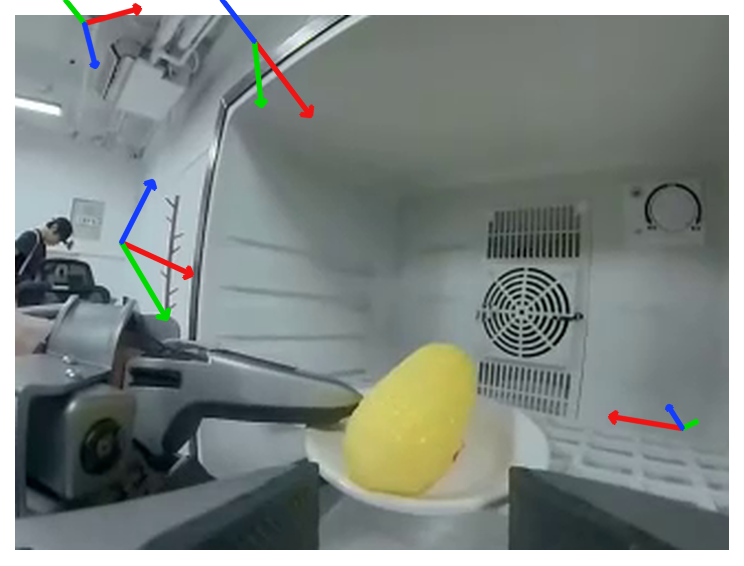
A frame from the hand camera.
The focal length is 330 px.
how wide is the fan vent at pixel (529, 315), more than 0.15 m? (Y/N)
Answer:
N.
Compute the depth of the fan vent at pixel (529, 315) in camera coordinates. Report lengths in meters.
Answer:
0.284 m.
